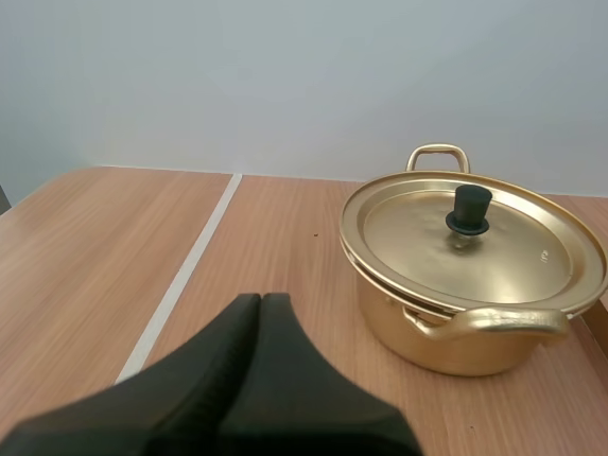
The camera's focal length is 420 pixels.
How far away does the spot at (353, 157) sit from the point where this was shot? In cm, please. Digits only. 48.3
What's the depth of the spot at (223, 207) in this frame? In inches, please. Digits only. 18.2
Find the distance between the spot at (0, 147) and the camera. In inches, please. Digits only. 21.4
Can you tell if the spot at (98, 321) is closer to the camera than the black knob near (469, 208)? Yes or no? no
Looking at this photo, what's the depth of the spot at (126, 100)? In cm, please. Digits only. 48.2
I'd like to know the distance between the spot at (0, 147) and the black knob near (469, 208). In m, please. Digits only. 0.586
